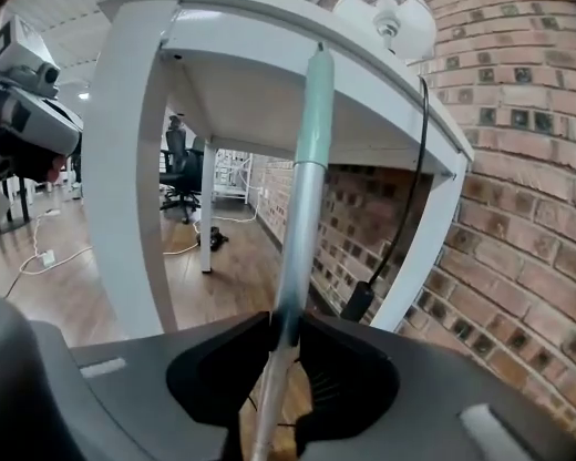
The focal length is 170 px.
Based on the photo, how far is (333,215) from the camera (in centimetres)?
73.5

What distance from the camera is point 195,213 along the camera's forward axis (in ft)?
6.073

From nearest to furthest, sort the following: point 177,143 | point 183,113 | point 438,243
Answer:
point 183,113 → point 438,243 → point 177,143

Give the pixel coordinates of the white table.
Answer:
[259, 19]

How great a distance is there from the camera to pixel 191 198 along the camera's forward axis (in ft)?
5.998

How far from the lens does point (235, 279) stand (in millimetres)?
899

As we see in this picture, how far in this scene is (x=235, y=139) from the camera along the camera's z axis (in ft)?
2.313

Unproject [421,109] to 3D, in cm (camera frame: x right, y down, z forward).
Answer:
(16.8, -15.2, 15.0)

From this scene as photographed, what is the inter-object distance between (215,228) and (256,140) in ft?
2.948

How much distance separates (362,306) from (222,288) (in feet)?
2.587

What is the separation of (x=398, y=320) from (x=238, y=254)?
1.046 metres

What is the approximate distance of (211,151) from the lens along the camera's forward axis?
703mm

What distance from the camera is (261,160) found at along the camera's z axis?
6.656ft

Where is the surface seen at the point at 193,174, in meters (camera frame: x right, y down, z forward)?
(-0.954, -0.567, 1.509)

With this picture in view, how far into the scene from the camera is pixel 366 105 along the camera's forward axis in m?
0.132

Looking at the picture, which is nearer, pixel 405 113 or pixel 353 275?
pixel 405 113

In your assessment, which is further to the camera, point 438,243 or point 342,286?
point 342,286

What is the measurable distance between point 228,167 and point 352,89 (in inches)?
112.05
